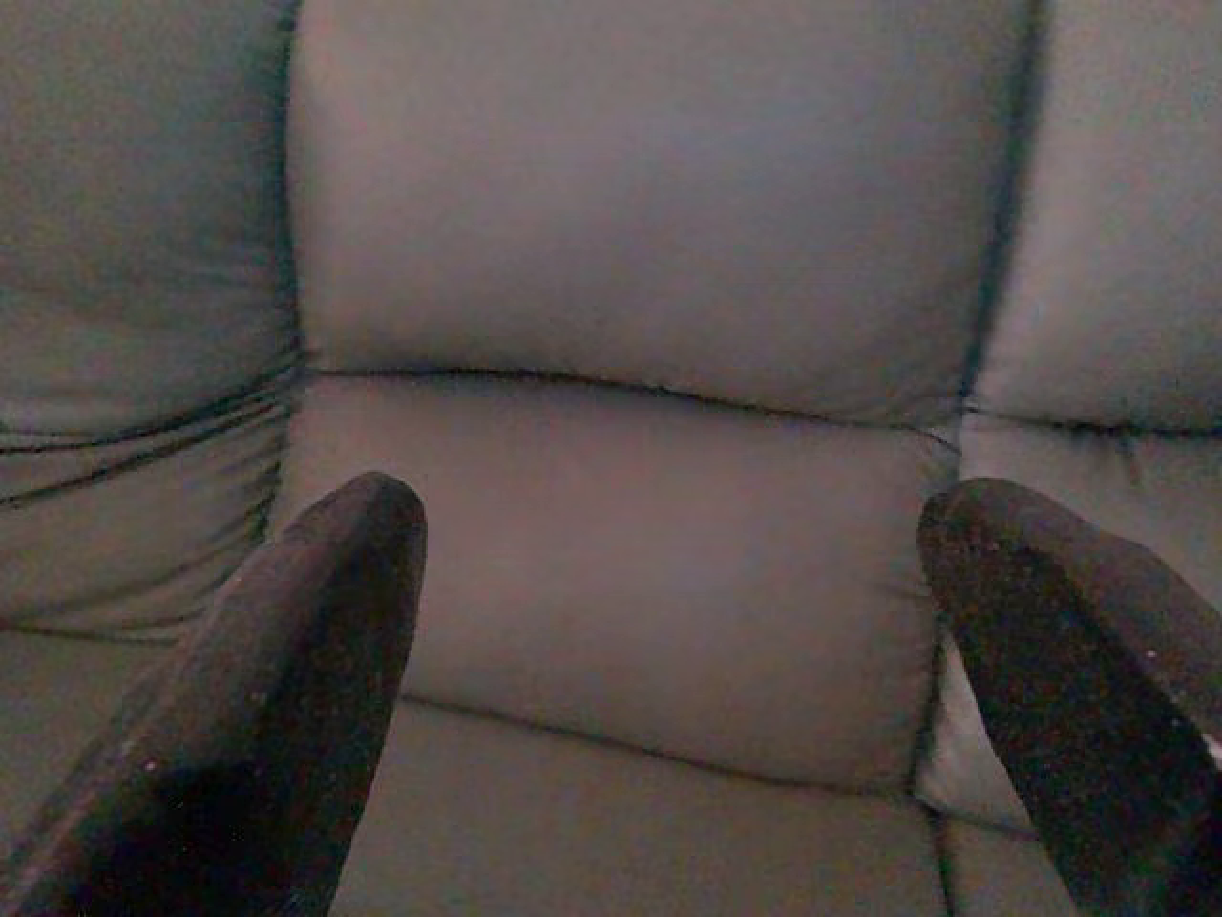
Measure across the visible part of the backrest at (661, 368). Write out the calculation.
Physical size ≈ 51.5 cm
Opposite edges: (305, 337), (958, 395)
Size in pixels = √((958 − 305)² + (395 − 337)²) = 656 px
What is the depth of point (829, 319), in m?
0.520
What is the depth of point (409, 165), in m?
0.560
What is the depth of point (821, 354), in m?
0.530
